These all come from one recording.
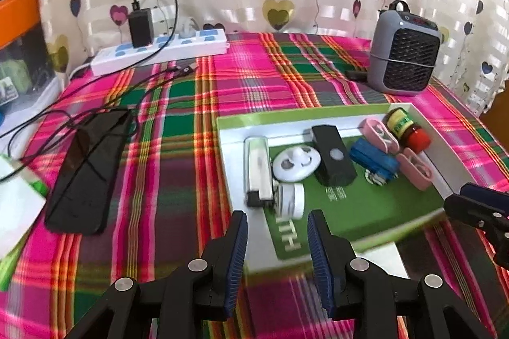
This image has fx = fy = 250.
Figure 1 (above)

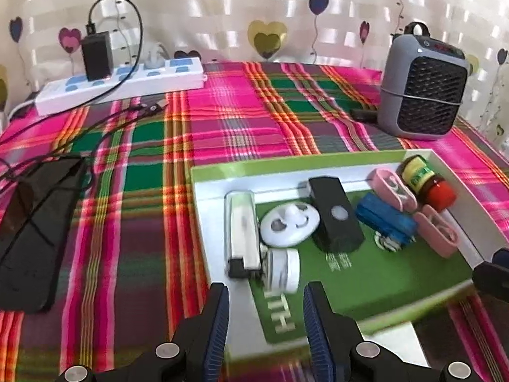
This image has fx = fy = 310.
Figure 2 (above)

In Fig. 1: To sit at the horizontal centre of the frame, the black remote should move left.
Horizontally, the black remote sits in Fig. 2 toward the right.
